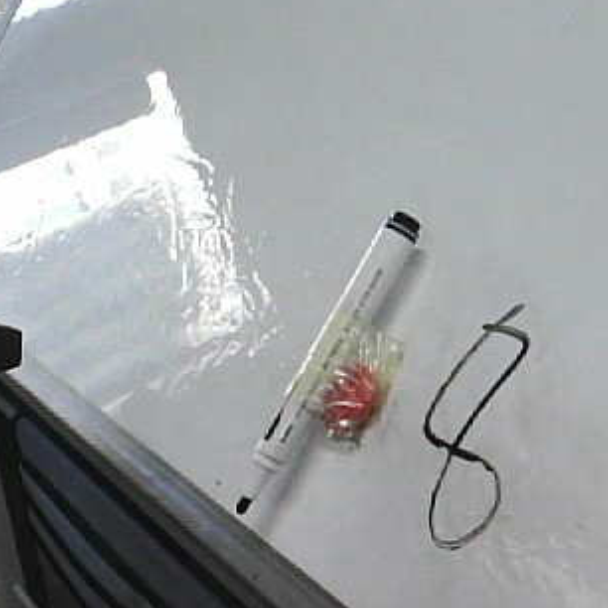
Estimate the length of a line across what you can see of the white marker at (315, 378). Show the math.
Physical size ≈ 14.6 cm
Edge pixels: (239, 511), (409, 217)
Size in pixels = √((409 - 239)² + (511 - 217)²) = 340 px
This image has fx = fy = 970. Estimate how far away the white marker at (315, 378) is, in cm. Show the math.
Distance from the camera = focal length · physical size / size in pixels = 970 · 14.6 / 340 = 41.7 cm
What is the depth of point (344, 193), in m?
0.451
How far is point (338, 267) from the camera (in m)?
0.436
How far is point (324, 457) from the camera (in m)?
0.403
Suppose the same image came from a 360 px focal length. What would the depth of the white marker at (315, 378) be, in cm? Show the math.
Distance from the camera = focal length · physical size / size in pixels = 360 · 14.6 / 340 = 15.5 cm
